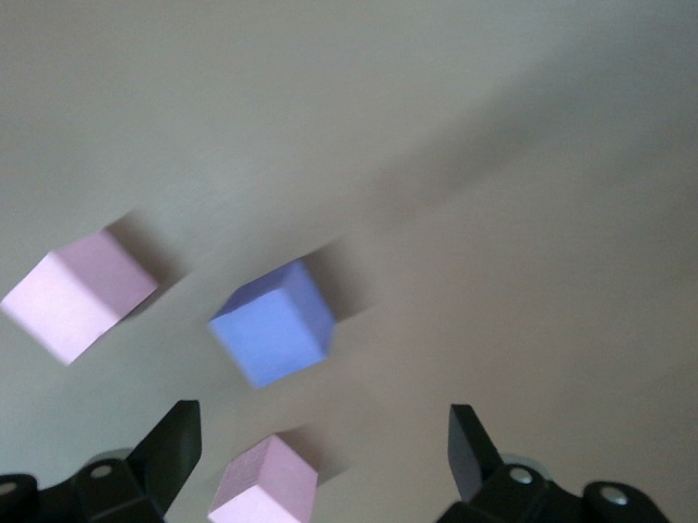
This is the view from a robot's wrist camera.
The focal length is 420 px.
Euclidean distance, fingertips → the pink block at (85, 283)? Say it as you would aloud.
Twenty-two centimetres
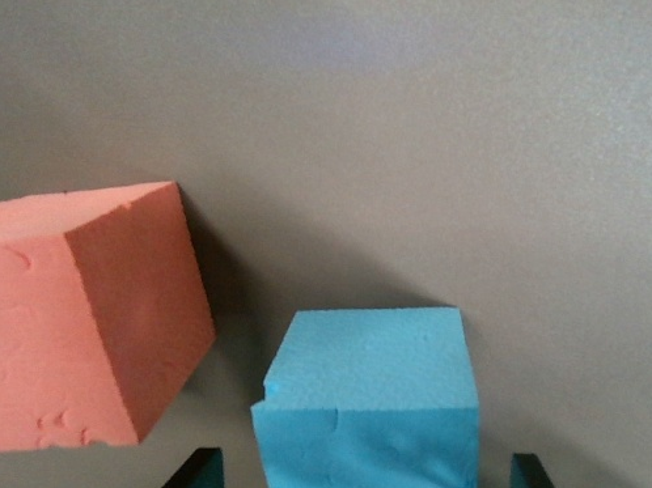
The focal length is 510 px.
Euclidean distance, fingertips → the block at (94, 321)? Say it as you would aloud.
Nine centimetres
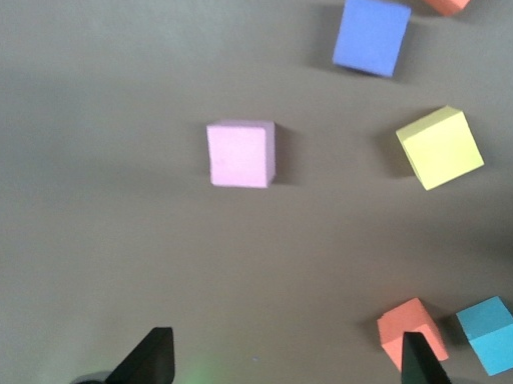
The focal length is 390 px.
Euclidean distance, fingertips → the yellow cube? Say it as you would aloud.
Twenty-nine centimetres
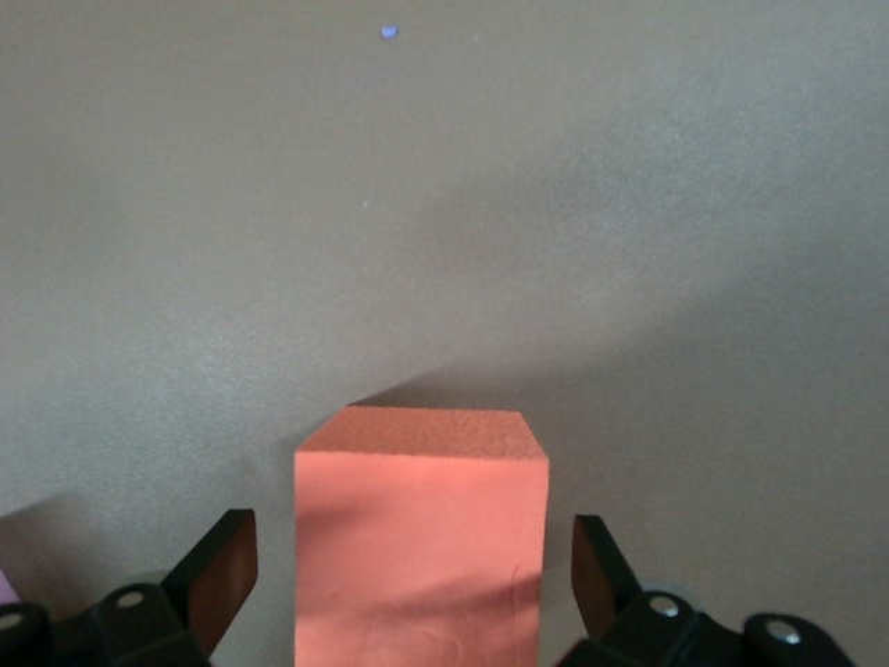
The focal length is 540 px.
Euclidean distance, fingertips → the pink block at (421, 503)? Say it as you would aloud.
Five centimetres
